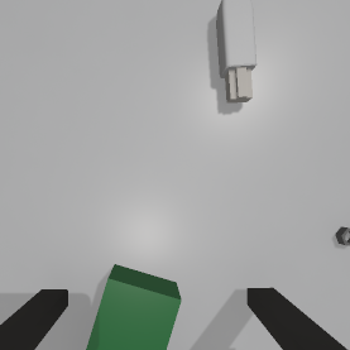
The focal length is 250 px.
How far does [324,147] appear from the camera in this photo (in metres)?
0.149

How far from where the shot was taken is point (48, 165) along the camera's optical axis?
132 millimetres

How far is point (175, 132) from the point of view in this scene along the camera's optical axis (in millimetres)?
141

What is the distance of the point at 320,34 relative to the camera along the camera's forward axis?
0.502ft

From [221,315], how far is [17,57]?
182 mm

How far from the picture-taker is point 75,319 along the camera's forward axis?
0.128 m

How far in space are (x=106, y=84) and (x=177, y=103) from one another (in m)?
0.040

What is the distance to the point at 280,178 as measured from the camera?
0.477ft

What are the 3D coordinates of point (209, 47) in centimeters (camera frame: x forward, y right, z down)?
(14.6, 1.8, -7.0)

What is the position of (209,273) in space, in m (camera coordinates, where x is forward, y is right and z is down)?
(0.138, 0.018, 0.055)

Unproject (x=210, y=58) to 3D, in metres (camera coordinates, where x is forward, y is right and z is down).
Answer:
(0.145, 0.018, -0.064)

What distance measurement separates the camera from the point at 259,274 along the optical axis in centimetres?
14.1

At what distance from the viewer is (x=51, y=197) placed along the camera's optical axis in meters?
0.131

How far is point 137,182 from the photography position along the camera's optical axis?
0.449ft
